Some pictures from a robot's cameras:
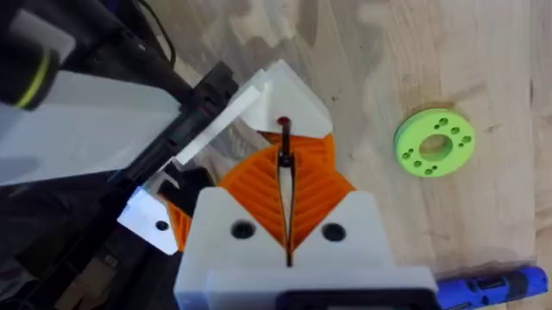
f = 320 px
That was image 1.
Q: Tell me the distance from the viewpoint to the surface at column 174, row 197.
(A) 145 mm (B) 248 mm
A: B
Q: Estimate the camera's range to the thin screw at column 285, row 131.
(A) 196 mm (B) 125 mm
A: A
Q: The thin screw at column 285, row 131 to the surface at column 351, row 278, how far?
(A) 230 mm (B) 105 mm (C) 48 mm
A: B
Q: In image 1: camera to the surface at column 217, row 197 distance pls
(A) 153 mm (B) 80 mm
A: A
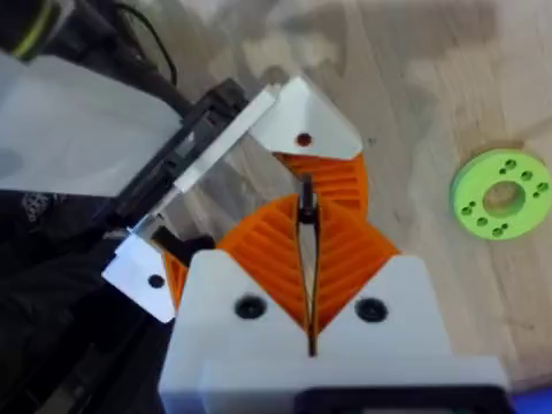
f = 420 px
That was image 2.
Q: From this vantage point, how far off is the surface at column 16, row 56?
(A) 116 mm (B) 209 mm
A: A
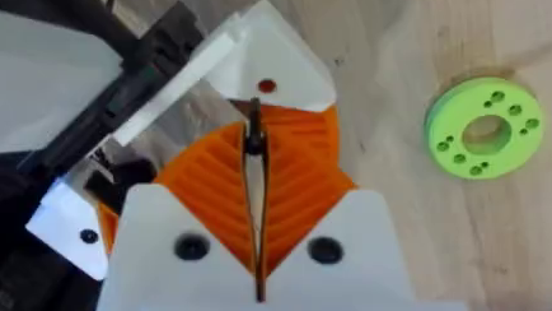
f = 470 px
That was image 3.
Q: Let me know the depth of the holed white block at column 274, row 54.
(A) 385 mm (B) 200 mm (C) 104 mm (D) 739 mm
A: B
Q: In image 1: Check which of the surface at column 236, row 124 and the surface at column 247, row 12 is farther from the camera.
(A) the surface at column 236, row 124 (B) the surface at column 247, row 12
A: A
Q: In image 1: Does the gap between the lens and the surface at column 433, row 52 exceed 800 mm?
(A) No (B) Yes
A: A
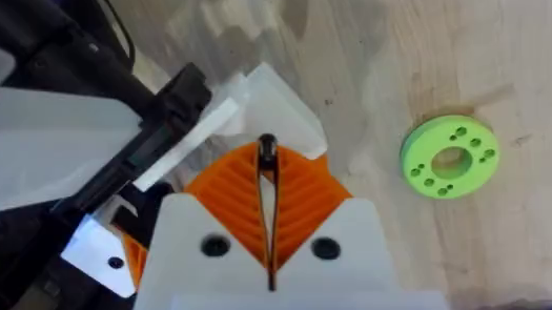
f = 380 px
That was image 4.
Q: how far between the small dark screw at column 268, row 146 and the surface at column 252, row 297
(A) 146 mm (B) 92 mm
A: B
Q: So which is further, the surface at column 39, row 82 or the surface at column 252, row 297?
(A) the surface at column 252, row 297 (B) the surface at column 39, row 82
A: B
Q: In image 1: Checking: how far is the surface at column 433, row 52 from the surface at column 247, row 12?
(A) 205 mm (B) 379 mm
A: A
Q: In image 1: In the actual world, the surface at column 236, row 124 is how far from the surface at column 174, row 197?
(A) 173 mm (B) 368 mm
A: A
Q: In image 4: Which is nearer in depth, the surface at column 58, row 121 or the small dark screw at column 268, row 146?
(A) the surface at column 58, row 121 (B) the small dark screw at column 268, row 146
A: A
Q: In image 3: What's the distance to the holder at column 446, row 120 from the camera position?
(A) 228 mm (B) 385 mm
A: B
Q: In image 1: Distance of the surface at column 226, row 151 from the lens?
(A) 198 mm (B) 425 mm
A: B
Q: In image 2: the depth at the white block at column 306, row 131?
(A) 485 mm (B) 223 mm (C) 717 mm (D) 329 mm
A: B
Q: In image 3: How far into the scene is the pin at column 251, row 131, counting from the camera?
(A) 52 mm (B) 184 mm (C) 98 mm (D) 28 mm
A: B
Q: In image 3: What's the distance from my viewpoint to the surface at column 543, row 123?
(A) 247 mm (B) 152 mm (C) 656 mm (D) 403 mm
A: D
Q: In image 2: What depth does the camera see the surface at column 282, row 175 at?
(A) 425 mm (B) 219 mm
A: A
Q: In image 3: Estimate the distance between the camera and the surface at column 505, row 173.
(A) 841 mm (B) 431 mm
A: B
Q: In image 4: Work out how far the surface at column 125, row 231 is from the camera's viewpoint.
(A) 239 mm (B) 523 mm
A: A
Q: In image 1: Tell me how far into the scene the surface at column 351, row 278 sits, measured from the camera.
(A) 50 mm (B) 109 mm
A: B
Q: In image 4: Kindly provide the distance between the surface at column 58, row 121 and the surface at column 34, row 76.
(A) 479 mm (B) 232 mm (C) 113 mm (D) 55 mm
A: D
